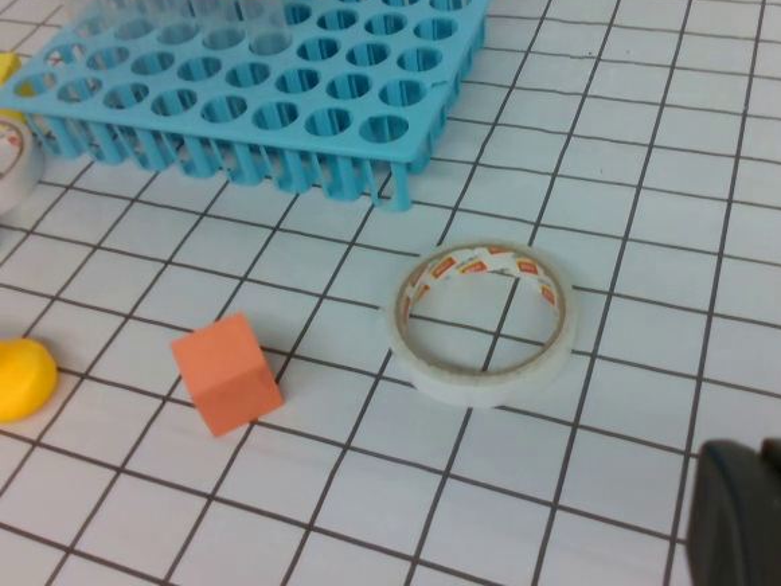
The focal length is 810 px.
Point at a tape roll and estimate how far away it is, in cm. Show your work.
Location: (455, 385)
Edge pixels: (386, 324), (576, 324)
Size in the image = 576 - 386 = 190 px
Physical size ≈ 9.2 cm
Depth = focal length × physical size / size in the image = 810 × 9.2 / 190 = 39.2 cm
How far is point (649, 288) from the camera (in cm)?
42.2
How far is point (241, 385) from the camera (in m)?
0.369
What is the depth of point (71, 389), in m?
0.411
